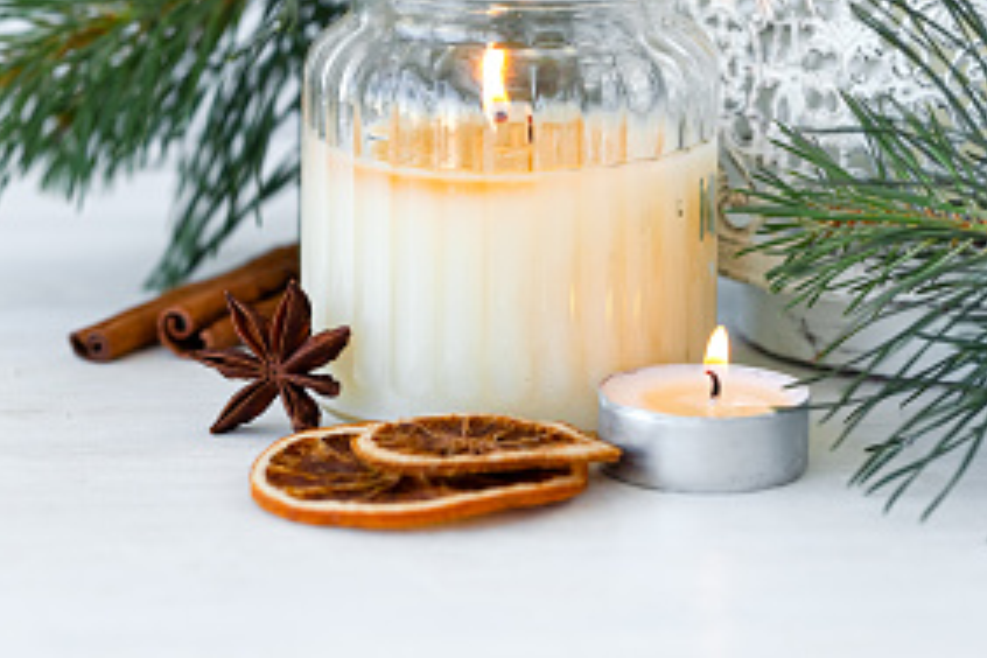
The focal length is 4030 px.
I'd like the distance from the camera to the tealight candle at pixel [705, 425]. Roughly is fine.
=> 74 centimeters
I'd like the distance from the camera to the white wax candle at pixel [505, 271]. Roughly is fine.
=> 76 centimeters
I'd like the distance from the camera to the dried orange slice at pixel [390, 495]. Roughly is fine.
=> 73 centimeters
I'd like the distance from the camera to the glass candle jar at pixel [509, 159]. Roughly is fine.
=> 76 centimeters
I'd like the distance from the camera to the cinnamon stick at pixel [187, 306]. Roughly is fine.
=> 83 centimeters
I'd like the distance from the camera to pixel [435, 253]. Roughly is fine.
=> 76 centimeters
